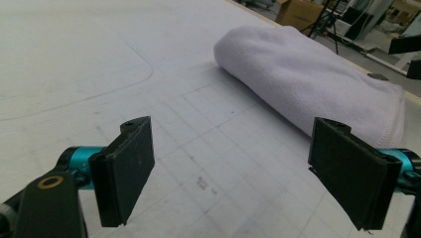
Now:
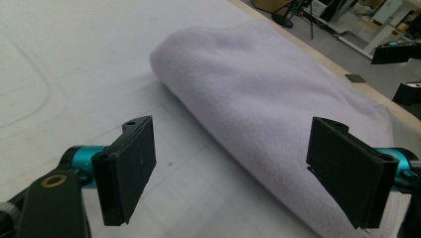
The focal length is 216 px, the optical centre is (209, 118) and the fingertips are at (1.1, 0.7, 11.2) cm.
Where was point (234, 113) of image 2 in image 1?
[276, 76]
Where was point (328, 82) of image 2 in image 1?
[347, 68]
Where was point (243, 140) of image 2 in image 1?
[283, 92]
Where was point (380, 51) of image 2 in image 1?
[396, 41]
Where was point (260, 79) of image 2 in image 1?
[292, 58]
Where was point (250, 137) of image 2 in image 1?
[288, 91]
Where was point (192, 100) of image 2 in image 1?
[245, 71]
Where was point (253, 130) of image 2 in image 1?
[290, 86]
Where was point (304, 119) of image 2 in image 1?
[326, 87]
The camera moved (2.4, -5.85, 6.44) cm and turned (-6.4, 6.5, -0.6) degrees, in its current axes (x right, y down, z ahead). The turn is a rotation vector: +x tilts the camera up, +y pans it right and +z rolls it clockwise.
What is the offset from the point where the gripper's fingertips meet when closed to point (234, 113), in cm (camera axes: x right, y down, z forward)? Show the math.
In image 1: (276, 76)
Lens distortion: small
Corrected for the turn = (276, 76) rotated by (6.4, -6.5, 0.6) degrees = (252, 52)
Disparity in y = 52 − 113 = -61 px
Pixels from centre = 52 − 118 = -66 px
Depth = (focal length × move down − pixels from centre × move ahead) / disparity = (216 × (-5.85) − (-66) × 6.44) / (-61) = (-1263.6 − (-425.04)) / (-61) = -838.56 / (-61) = 13.7 cm
Right of the camera = (x − centre x) × depth / focal length = (234 − 209) × 13.7 / 216 = 1.6 cm
Down from the camera = (y − centre y) × depth / focal length = (113 − 118) × 13.7 / 216 = -0.3 cm
Offset = (right, down, depth) − fingertips = (1.6, -0.3, 13.7) − (1.1, 0.7, 11.2) = (0.5, -1.0, 2.5) cm
If I closed now, would that point be between the fingertips? no
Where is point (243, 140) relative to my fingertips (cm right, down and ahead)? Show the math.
In image 1: (283, 92)
Lens distortion: small
Corrected for the turn = (283, 92) rotated by (6.4, -6.5, 0.6) degrees = (258, 69)
Disparity in y = 69 − 140 = -71 px
Pixels from centre = 69 − 118 = -49 px
Depth = (focal length × move down − pixels from centre × move ahead) / disparity = (216 × (-5.85) − (-49) × 6.44) / (-71) = (-1263.6 − (-315.56)) / (-71) = -948.04 / (-71) = 13.4 cm
Right of the camera = (x − centre x) × depth / focal length = (243 − 209) × 13.4 / 216 = 2.1 cm
Down from the camera = (y − centre y) × depth / focal length = (140 − 118) × 13.4 / 216 = 1.4 cm
Offset = (right, down, depth) − fingertips = (2.1, 1.4, 13.4) − (1.1, 0.7, 11.2) = (1.0, 0.7, 2.2) cm
If I closed now, would that point be between the fingertips? no
